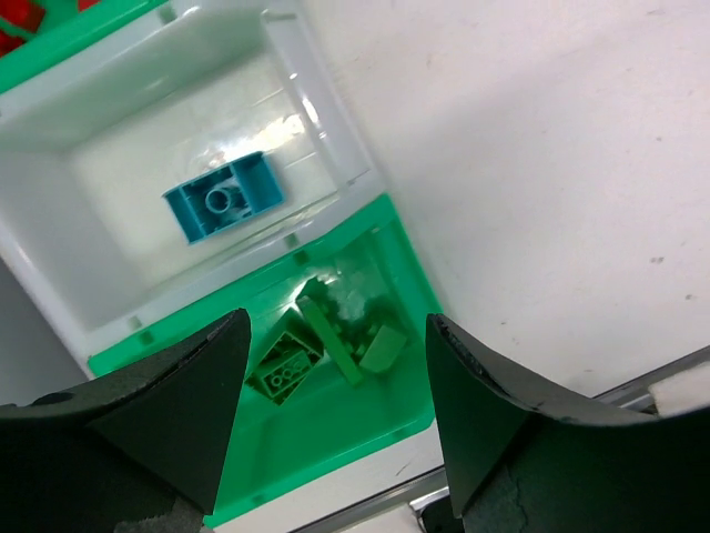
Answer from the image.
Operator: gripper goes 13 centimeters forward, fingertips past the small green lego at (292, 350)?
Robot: Yes
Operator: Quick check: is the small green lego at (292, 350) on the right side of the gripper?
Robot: No
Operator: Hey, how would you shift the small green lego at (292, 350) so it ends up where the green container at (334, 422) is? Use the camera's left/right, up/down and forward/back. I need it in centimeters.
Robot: 2.8 right; 4.1 down; 1.5 back
